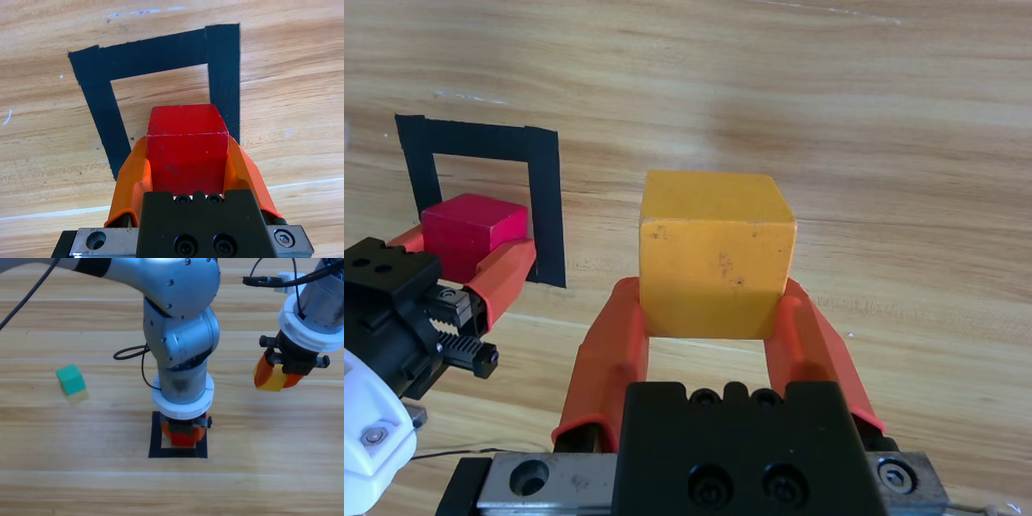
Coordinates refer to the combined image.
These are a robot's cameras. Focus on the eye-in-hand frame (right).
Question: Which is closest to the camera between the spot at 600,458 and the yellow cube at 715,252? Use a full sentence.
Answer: For the spot at 600,458 versus the yellow cube at 715,252, closer to the camera is the spot at 600,458.

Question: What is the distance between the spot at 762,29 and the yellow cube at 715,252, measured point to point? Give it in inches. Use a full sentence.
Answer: The direct distance between the spot at 762,29 and the yellow cube at 715,252 works out to 5.4 in.

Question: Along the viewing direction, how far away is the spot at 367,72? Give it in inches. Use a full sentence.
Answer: The range from the camera to the spot at 367,72 is 9.4 in.

